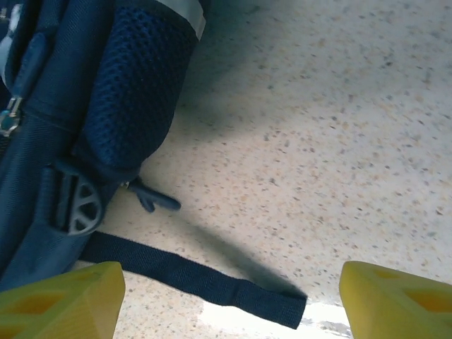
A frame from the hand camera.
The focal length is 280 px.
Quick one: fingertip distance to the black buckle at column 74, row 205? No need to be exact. That's about 77 millimetres.
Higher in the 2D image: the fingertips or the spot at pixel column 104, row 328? The fingertips are higher in the 2D image.
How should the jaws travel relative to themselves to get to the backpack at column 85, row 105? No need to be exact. You'd move 65 millimetres to the left, 45 millimetres up and 54 millimetres forward.
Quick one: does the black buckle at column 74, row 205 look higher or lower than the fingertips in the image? The black buckle at column 74, row 205 is higher in the image.
